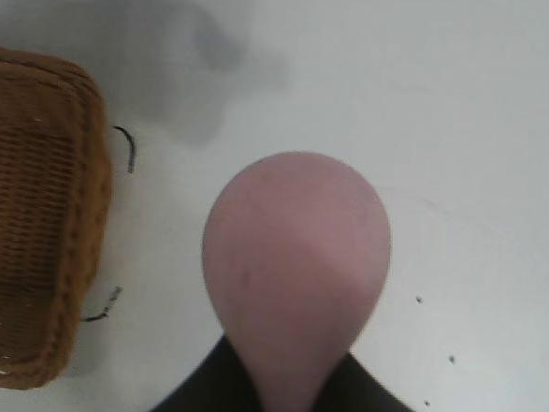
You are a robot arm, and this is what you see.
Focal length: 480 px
Give the 3D distance separating point [366, 23] and point [286, 135].
A) 0.07 m
B) 0.05 m
C) 0.10 m
C

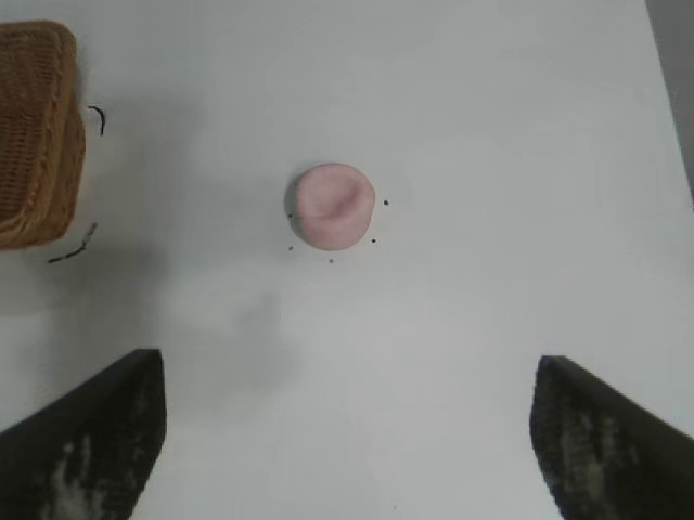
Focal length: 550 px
Give the 3D distance separating point [671, 293] and point [242, 425].
A) 0.16 m
B) 0.33 m
C) 0.68 m
D) 1.40 m
B

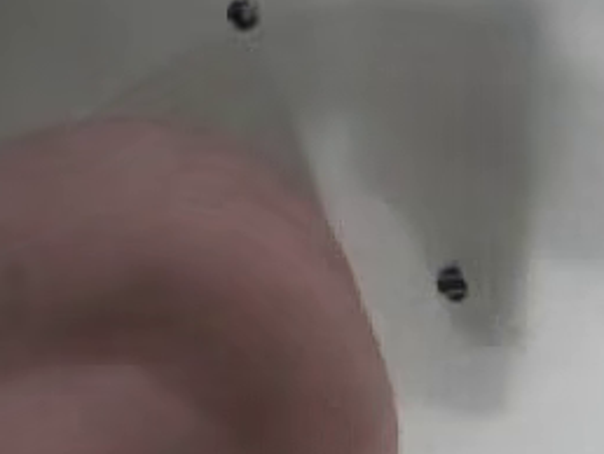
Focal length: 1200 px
Give the 3D distance separating point [246, 267] and point [577, 253].
A) 0.01 m
B) 0.05 m
C) 0.03 m
D) 0.10 m
B

